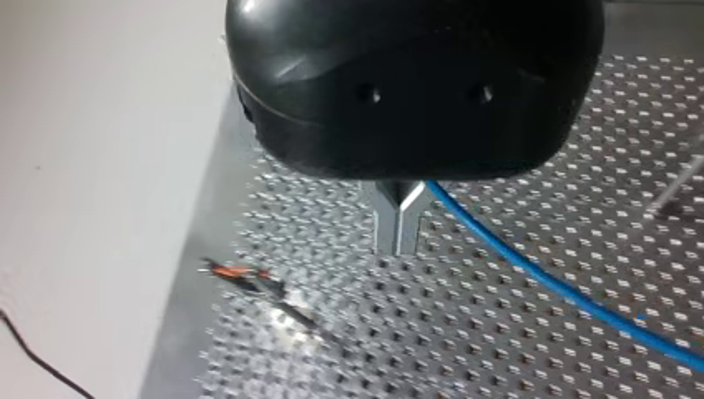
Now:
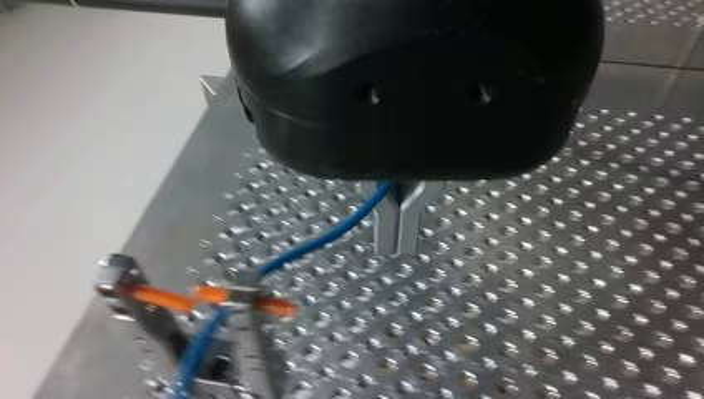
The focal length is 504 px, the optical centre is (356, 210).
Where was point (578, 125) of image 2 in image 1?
hidden
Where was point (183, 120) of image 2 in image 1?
[223, 81]
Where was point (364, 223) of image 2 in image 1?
hidden
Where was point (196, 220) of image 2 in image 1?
[241, 169]
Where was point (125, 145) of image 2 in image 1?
[186, 107]
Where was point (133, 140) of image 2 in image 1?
[191, 102]
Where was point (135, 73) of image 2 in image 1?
[182, 38]
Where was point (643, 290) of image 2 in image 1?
[526, 203]
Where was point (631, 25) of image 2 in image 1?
out of view
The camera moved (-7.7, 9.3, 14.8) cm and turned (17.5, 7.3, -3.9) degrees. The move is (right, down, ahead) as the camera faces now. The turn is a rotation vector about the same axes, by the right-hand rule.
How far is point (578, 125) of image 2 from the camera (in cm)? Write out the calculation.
Same point in image 1: hidden, so can't triangulate
Depth by eye: about 38.0 cm
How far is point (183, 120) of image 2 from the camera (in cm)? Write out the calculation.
Same point in image 1: (223, 81)
Lens distortion: small
With the camera's turn undone = (223, 81) rotated by (-17.5, -7.3, 3.9) degrees = (161, 225)
Disparity in y = 225 - 120 = 105 px
Pixels from centre = 225 - 210 = 15 px
Depth = (focal length * move down - pixels from centre * move ahead) / disparity = (504 * 9.3 - 15 * 14.8) / 105 = (4687.2 - 222) / 105 = 4465.2 / 105 = 42.5 cm
